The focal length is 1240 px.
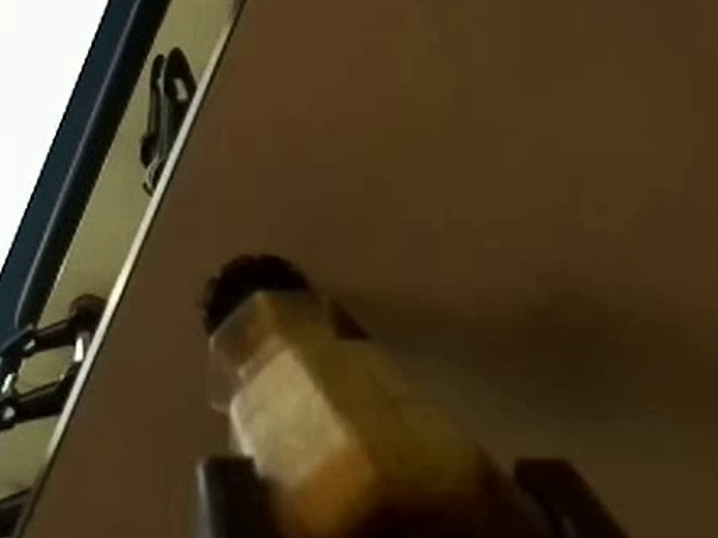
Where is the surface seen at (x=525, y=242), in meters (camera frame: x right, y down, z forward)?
(0.041, -0.006, 0.329)

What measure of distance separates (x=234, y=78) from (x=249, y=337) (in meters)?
0.098

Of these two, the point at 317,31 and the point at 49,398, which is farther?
the point at 49,398

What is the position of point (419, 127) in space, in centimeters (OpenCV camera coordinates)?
(1.4, -3.4, 31.9)

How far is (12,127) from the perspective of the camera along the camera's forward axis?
386.2cm

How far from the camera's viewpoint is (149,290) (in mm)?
312

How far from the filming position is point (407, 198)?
1.055ft

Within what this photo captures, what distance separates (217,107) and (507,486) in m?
0.184

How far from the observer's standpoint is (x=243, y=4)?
30.7 cm

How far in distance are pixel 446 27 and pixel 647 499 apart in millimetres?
137

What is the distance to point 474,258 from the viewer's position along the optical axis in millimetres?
328

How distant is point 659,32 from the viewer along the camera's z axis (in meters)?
0.327

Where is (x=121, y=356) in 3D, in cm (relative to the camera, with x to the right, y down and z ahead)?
(-6.1, 2.2, 31.4)

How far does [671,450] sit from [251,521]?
0.225 metres

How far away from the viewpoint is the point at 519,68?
0.322 m

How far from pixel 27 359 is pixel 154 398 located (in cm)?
75.1

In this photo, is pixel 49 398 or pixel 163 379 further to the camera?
pixel 49 398

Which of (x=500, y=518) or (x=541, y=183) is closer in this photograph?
(x=500, y=518)

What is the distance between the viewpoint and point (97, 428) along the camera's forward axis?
315mm

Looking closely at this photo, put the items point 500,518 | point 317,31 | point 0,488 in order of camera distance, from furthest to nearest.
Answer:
1. point 0,488
2. point 317,31
3. point 500,518

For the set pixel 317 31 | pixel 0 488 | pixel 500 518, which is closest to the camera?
pixel 500 518

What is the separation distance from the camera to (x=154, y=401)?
0.317m

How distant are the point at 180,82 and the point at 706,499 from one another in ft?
2.444
